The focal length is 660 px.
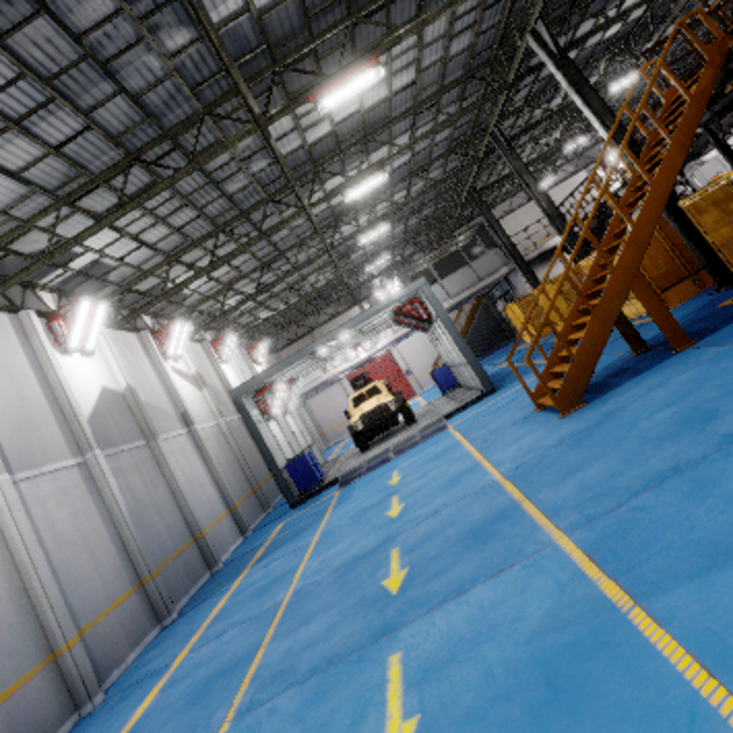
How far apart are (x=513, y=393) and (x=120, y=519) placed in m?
11.4

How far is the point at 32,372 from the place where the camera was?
14.7 meters

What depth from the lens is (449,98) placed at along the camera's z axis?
22208 mm

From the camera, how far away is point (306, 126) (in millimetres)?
17659

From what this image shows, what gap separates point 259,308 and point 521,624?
1248 inches

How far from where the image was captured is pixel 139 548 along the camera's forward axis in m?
15.2

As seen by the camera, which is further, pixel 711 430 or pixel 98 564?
pixel 98 564

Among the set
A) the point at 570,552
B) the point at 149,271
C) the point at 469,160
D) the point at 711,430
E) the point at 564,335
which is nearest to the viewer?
the point at 570,552

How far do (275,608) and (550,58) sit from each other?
48.1 feet

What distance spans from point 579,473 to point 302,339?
43383mm

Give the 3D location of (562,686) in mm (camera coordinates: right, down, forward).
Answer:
(1166, 1940, 4792)

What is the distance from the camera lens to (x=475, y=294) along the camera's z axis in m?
42.8

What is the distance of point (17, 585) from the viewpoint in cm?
1105

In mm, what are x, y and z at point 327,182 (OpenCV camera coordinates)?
(-1478, -6738, 23312)

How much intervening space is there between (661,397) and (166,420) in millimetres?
15574

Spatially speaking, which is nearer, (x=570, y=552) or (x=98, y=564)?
(x=570, y=552)

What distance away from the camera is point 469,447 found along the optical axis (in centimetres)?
1558

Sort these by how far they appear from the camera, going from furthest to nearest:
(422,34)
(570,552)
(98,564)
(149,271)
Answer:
(149,271)
(422,34)
(98,564)
(570,552)

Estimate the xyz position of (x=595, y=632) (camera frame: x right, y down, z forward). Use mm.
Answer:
(1501, 1750, 5201)

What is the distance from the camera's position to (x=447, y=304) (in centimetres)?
3938

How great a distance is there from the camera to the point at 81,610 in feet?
41.0

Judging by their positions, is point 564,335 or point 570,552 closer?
point 570,552

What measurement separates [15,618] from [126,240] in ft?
34.7
